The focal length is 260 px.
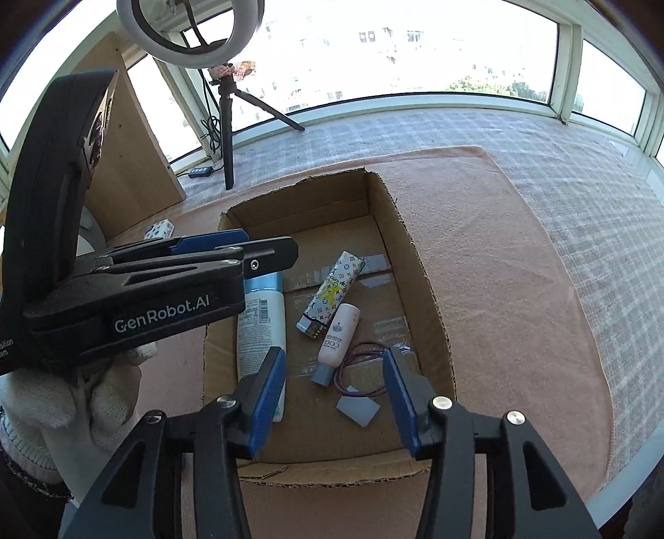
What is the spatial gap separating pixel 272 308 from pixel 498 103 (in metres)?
0.64

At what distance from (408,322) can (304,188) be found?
6.52 inches

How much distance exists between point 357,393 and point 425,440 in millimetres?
125

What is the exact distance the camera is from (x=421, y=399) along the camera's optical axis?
0.08m

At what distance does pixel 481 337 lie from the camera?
0.20 meters

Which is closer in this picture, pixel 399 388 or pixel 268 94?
pixel 399 388

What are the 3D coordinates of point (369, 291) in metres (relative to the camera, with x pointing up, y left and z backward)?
(-0.002, -0.034, -0.241)

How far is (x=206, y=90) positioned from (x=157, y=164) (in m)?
0.17

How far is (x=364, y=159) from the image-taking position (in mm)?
343

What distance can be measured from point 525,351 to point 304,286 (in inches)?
8.90

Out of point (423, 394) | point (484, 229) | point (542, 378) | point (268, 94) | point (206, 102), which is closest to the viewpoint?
point (423, 394)

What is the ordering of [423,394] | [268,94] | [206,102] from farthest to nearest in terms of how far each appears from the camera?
[268,94] > [206,102] > [423,394]

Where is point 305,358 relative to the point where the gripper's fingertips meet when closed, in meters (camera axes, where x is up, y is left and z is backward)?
(-0.025, 0.026, -0.094)

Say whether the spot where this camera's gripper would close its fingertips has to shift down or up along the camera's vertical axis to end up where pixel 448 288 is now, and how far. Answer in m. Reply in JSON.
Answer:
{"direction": "up", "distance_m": 0.037}

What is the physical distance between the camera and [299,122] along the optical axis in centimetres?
43.3

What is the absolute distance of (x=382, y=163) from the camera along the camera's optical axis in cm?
33.7

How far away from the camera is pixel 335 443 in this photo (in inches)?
7.18

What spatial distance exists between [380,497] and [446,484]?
0.17m

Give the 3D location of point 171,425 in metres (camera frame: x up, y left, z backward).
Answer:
(-0.046, 0.055, -0.066)

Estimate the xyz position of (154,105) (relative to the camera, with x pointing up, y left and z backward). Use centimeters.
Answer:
(38.5, 37.5, -33.3)

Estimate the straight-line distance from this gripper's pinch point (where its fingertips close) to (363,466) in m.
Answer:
0.10

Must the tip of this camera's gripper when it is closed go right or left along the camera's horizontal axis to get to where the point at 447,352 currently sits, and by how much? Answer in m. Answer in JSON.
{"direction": "right", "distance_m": 0.069}

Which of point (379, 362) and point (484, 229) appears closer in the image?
point (379, 362)

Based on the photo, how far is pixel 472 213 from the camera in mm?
264

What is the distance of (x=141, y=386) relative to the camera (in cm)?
24.5

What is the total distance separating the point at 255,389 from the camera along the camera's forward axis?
0.287 ft

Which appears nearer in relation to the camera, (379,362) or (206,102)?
(379,362)
